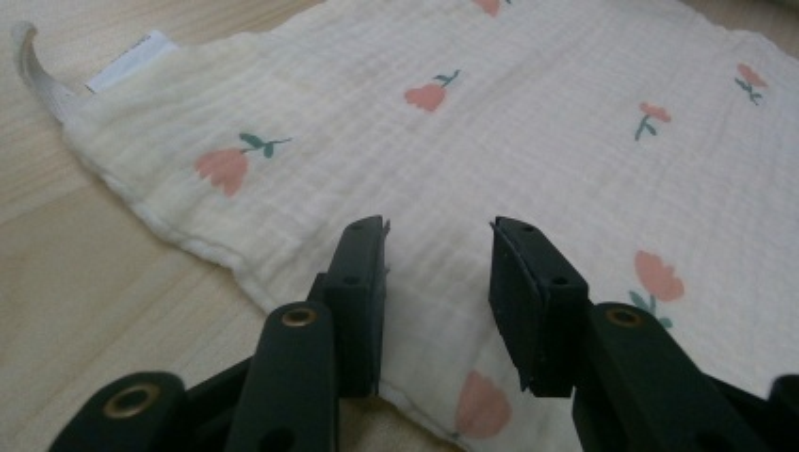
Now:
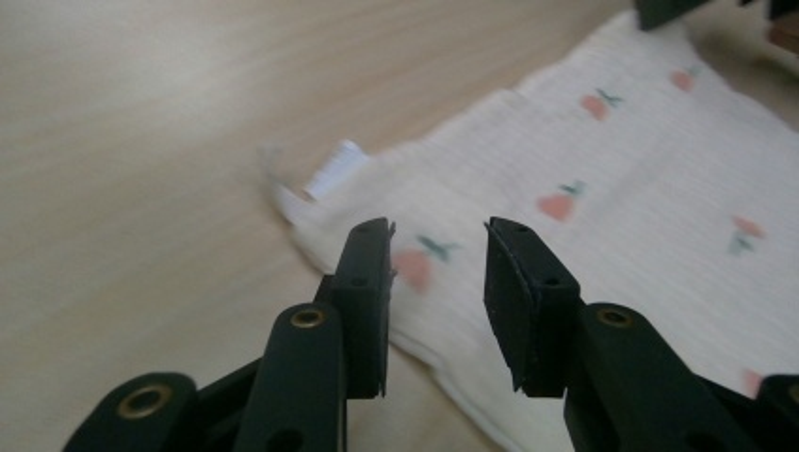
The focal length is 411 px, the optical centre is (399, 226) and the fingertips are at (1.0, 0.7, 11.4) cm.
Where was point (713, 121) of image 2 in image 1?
[621, 12]
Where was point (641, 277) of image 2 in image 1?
[526, 165]
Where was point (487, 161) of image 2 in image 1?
[342, 52]
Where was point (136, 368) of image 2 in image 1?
out of view
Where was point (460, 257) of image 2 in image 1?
[291, 150]
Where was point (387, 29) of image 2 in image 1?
out of view
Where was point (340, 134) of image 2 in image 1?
[141, 20]
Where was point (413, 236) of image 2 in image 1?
[235, 134]
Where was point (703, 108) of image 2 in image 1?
[614, 4]
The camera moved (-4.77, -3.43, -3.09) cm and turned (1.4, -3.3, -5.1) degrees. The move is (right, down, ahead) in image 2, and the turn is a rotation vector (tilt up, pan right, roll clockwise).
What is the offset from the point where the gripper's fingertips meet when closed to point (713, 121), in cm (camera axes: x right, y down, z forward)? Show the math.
In image 1: (621, 12)
Lens distortion: small
Corrected for the turn = (621, 12) rotated by (-1.4, 3.3, 5.1) degrees = (668, 39)
Shift in y = 39 − 121 = -82 px
Pixels from centre = 39 − 226 = -187 px
Depth = (focal length × move down − pixels from centre × move ahead) / shift = (411 × (-3.43) − (-187) × (-3.09)) / (-82) = (-1409.73 − 577.83) / (-82) = -1987.56 / (-82) = 24.2 cm
Right of the camera ≈ 18.7 cm
Down from the camera ≈ -6.3 cm
From the fingertips = (right, down, depth) − fingertips = (18.7, -6.3, 24.2) − (1.0, 0.7, 11.4) = (17.7, -7.0, 12.8) cm
Would the fingertips close on that exact spot? no
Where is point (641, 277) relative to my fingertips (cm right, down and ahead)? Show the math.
In image 1: (526, 165)
Lens distortion: small
Corrected for the turn = (526, 165) rotated by (-1.4, 3.3, 5.1) degrees = (557, 187)
Shift in y = 187 − 277 = -90 px
Pixels from centre = 187 − 226 = -39 px
Depth = (focal length × move down − pixels from centre × move ahead) / shift = (411 × (-3.43) − (-39) × (-3.09)) / (-90) = (-1409.73 − 120.51) / (-90) = -1530.24 / (-90) = 17.0 cm
Right of the camera = (x − centre x) × depth / focal length = (641 − 399) × 17.0 / 411 = 10.0 cm
Down from the camera = (y − centre y) × depth / focal length = (277 − 226) × 17.0 / 411 = 2.1 cm
From the fingertips = (right, down, depth) − fingertips = (10.0, 2.1, 17.0) − (1.0, 0.7, 11.4) = (9.0, 1.4, 5.6) cm
Would the fingertips close on that exact spot? no
